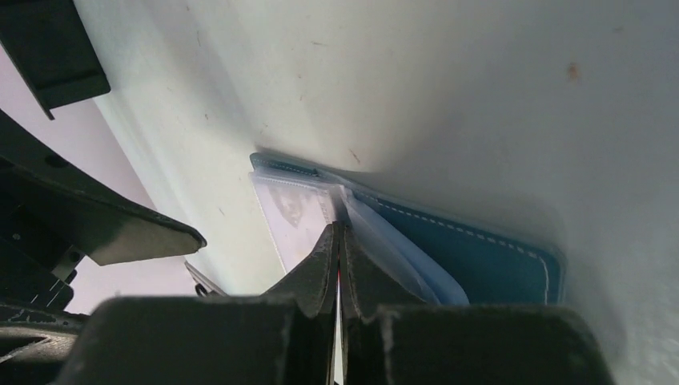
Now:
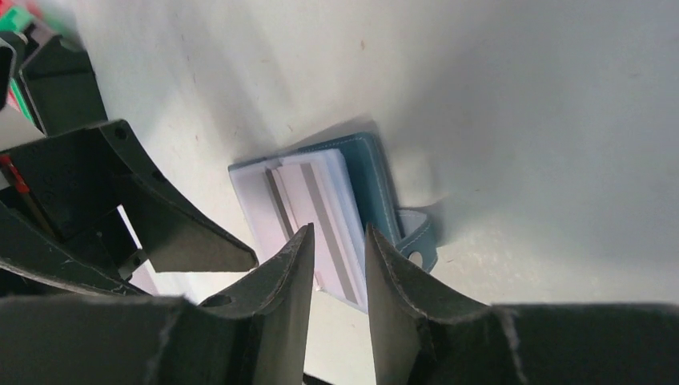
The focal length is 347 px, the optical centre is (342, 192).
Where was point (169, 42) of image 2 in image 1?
out of view
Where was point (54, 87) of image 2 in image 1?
[20, 17]
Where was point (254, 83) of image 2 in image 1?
[295, 74]
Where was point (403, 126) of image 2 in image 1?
[620, 250]
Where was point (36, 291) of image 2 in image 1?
out of view
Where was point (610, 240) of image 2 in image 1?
out of view
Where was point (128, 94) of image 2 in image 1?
[115, 35]
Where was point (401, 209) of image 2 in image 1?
hidden
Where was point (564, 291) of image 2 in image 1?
out of view
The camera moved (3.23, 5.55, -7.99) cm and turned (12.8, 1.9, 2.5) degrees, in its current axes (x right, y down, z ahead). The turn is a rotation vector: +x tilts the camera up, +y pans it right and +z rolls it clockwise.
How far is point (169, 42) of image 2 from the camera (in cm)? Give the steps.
Match in image 1: out of view, so can't triangulate
Estimated depth ≈ 28.3 cm
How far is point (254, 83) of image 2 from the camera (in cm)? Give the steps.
Match in image 1: (295, 74)
Lens distortion: small
With the camera's turn undone = (295, 74) rotated by (-12.8, -1.9, -2.5) degrees = (282, 158)
Shift in y = 158 - 83 = 75 px
Pixels from centre = 158 - 192 = -34 px
Depth = (focal length · move down - pixels from centre · move ahead) / shift = (347 · 5.55 - (-34) · (-7.99)) / 75 = (1925.85 - 271.66) / 75 = 1654.19 / 75 = 22.1 cm
